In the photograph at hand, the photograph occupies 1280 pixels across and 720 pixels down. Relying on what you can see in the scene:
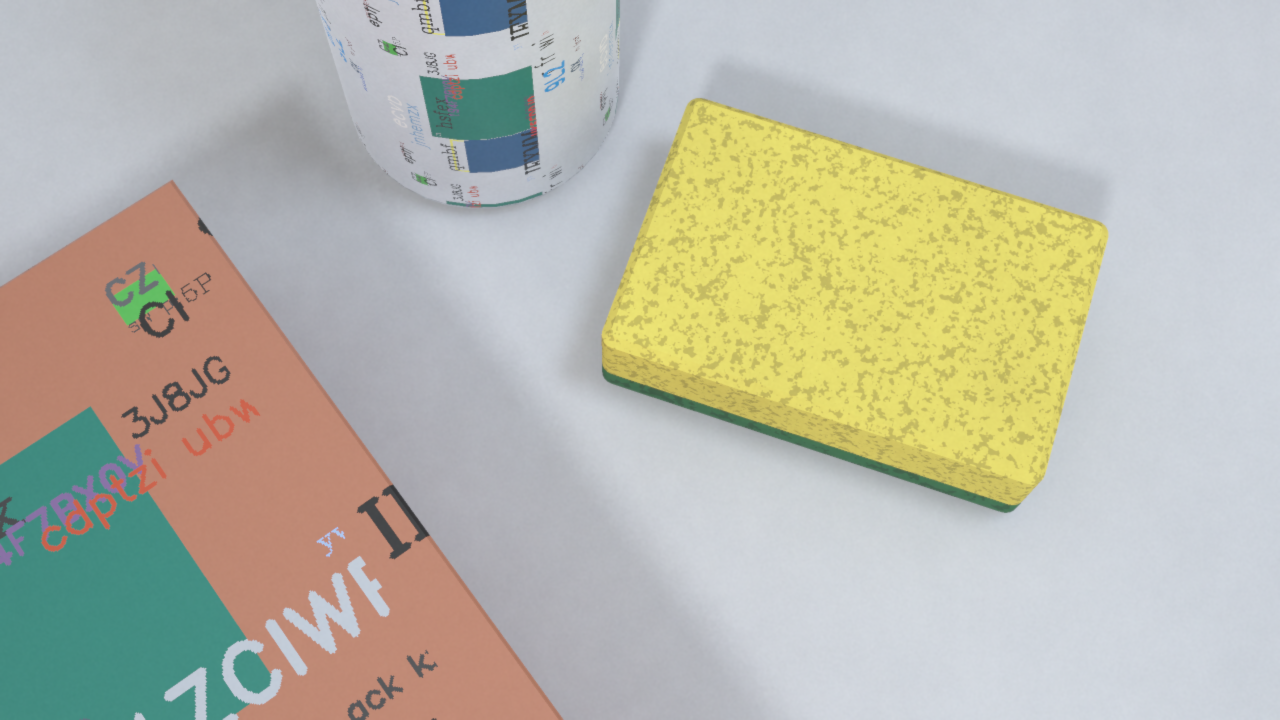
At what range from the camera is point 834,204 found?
37.0 cm

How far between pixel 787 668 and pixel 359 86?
0.517 feet

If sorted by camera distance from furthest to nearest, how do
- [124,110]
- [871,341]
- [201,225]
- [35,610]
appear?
[124,110], [871,341], [201,225], [35,610]

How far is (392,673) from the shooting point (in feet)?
0.999

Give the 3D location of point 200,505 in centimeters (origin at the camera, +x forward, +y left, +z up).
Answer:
(31.5, 8.4, -2.8)

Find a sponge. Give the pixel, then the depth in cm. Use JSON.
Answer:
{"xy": [855, 305], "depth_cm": 36.2}

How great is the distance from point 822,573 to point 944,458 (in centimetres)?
3.9

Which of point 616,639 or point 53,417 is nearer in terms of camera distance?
point 53,417

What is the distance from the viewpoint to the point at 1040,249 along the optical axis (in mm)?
367

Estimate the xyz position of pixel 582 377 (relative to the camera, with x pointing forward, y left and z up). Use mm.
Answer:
(384, 13, -4)

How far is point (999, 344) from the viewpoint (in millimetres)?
359

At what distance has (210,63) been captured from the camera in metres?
0.410

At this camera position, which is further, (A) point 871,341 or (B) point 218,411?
(A) point 871,341

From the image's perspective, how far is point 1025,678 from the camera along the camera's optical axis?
1.187 ft

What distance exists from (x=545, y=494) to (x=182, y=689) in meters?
0.099

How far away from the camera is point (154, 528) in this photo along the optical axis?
1.027ft

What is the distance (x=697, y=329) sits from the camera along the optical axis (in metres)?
0.359
